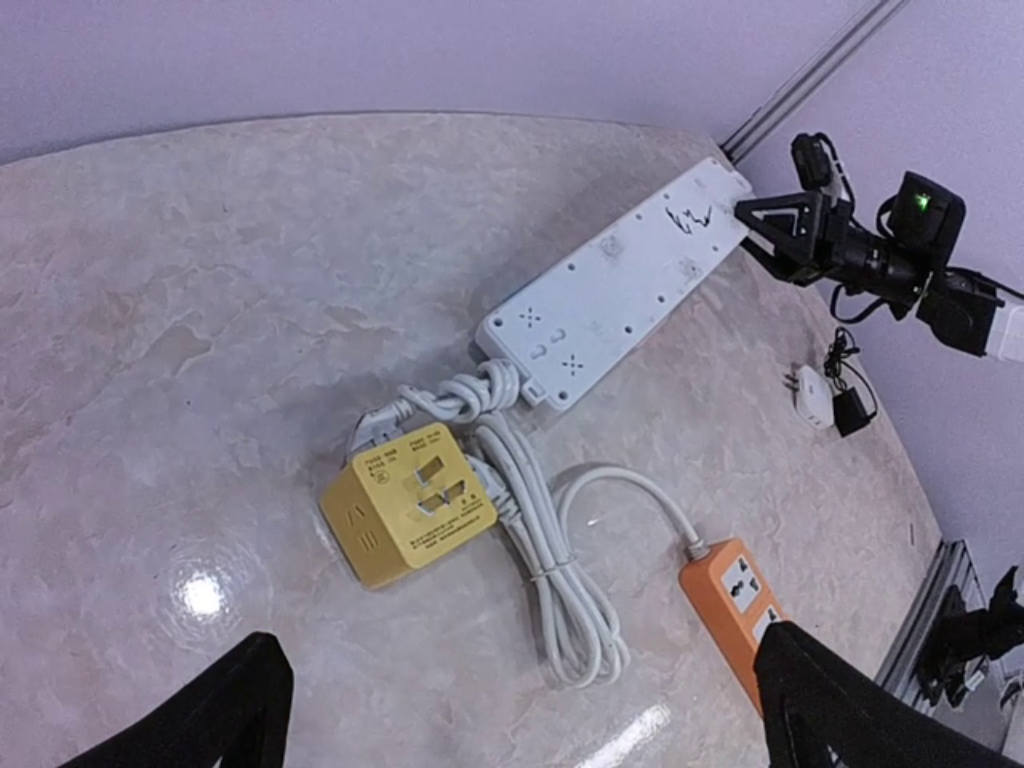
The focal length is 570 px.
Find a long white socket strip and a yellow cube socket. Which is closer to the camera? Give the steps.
Long white socket strip: at (616, 280), depth ≈ 39.6 cm
Yellow cube socket: at (408, 504), depth ≈ 25.8 cm
Depths: 25.8 < 39.6
Closer to the camera: yellow cube socket
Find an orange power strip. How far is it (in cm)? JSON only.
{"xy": [733, 596], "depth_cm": 36.7}
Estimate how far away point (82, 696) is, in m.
0.190
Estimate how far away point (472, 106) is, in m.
0.513
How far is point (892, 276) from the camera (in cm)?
43.0
